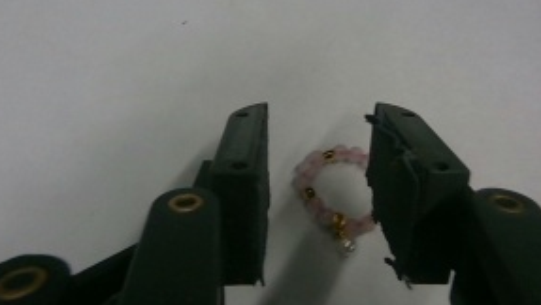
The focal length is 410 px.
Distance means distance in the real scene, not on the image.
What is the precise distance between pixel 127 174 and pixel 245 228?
5.6 cm

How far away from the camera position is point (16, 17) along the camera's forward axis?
5.52 inches

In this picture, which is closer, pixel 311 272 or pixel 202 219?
pixel 202 219

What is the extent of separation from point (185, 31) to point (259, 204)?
8.7 centimetres

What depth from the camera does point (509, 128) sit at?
5.10 inches

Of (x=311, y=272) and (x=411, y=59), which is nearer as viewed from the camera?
(x=311, y=272)

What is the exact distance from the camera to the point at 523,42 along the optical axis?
5.69 inches

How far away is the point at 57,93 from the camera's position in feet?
0.422

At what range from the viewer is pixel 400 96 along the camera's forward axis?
0.133m

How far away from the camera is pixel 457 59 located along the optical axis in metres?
0.140

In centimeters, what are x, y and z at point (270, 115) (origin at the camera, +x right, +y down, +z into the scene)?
(0.0, -1.2, 12.8)

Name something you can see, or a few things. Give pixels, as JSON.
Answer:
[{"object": "small pink bead ring", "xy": [332, 189]}]

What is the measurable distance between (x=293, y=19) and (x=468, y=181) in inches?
3.70

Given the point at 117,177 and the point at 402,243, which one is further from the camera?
the point at 117,177

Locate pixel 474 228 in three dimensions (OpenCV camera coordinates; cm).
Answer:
(3.3, 1.2, 6.7)

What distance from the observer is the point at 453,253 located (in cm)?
7.5

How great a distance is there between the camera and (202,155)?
0.122 m

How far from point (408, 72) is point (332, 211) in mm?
57
